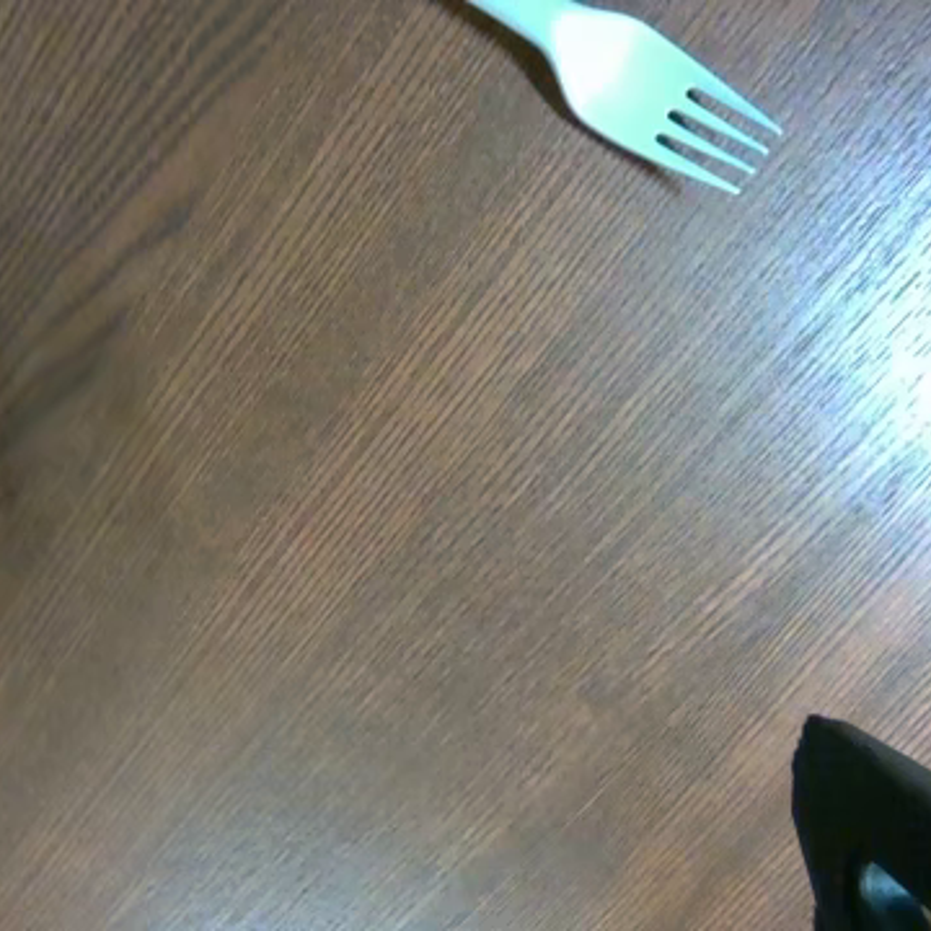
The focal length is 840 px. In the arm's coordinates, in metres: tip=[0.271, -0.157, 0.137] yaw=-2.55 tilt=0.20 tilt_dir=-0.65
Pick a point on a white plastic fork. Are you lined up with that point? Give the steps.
White plastic fork: at (632, 81)
Spot straight below the gripper: (382, 463)
Error right in the picture: about 0.059 m
Error up in the picture: about 0.099 m
Picture right, in the arm's axes = (cos(yaw), sin(yaw)) = (cos(-2.55), sin(-2.55)) = (-0.830, -0.558)
Picture up, in the arm's axes = (-sin(yaw), cos(yaw)) = (0.558, -0.830)
Move = error right * picture right + error up * picture up = 0.059 * (-0.830, -0.558) + 0.099 * (0.558, -0.830) = (0.006, -0.115) m
Goal = tip + move = (0.271, -0.157) + (0.006, -0.115) = (0.277, -0.272) m
Distance to move = sqrt(0.006^2 + (-0.115)^2) = 0.115 m
Lined up (within 0.02 m)? 0.115 >= 0.02, so no
